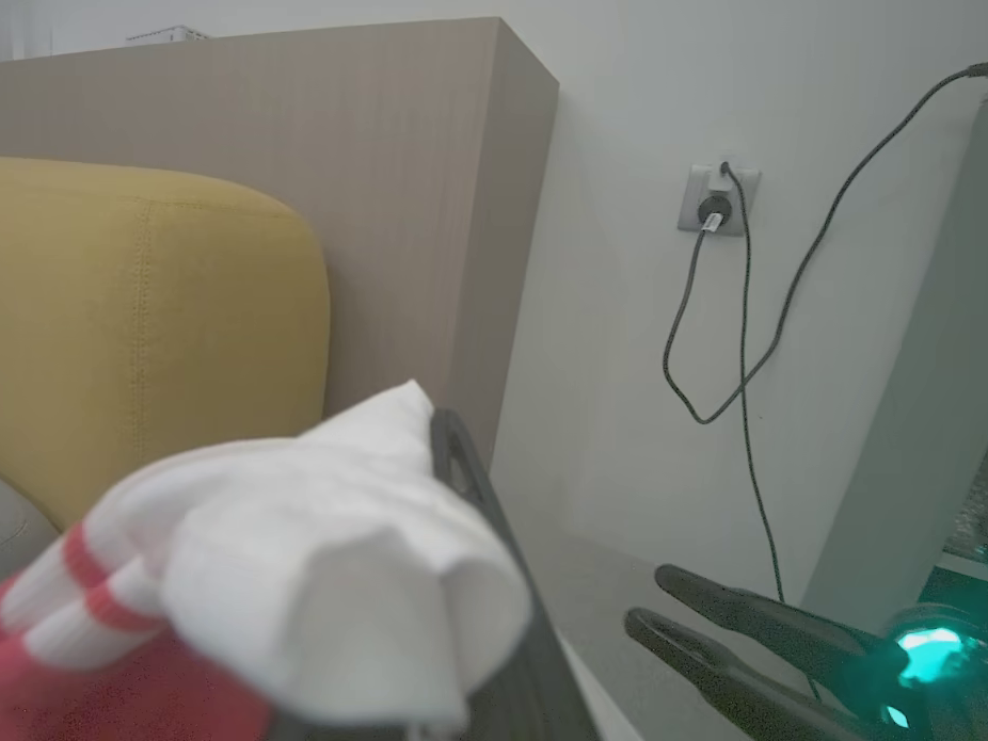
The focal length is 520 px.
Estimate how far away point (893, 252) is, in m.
0.64
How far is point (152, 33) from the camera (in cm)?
113.7
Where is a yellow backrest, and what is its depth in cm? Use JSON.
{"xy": [75, 305], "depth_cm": 49.7}
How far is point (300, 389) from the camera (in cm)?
69.2
